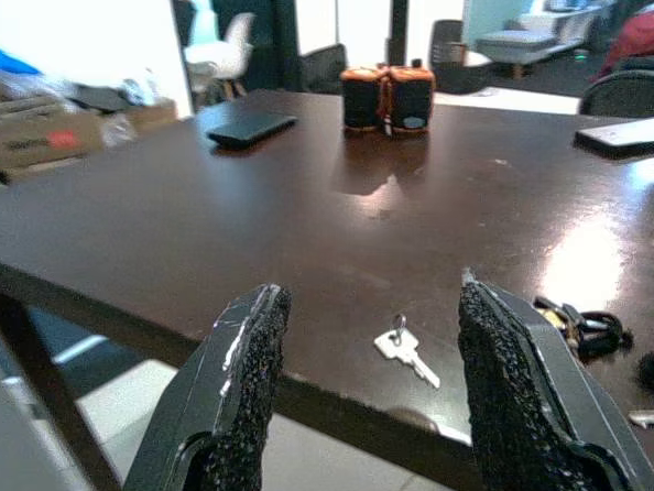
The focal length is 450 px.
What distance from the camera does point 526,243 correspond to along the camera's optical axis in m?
0.38

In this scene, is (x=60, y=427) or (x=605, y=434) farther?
(x=60, y=427)

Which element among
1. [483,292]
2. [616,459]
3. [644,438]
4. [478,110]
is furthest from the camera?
[478,110]

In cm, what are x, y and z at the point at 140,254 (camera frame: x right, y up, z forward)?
(-16.5, -0.8, 39.9)

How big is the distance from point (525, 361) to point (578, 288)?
281 mm

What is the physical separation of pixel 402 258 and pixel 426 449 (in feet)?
0.56

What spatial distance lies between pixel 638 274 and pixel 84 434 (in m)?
0.75

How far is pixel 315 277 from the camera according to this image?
1.159 feet

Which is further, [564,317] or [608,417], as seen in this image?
[564,317]

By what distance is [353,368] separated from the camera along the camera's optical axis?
26.5 cm

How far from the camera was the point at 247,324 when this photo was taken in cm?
9.1

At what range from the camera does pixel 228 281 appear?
0.36 meters

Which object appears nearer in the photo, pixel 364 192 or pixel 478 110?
pixel 364 192

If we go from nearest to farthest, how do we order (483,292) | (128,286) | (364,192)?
(483,292) → (128,286) → (364,192)

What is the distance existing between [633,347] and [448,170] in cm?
31.3

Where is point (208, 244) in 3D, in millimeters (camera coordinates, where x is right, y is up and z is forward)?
(-108, 0, 409)

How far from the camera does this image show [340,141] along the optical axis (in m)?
0.65

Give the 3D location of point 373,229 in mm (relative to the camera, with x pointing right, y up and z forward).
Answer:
(42, 15, 421)

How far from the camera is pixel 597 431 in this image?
66 mm

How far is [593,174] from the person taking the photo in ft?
1.65

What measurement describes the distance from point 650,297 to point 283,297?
0.990ft

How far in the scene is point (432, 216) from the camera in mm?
437

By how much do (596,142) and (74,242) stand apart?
0.61 m
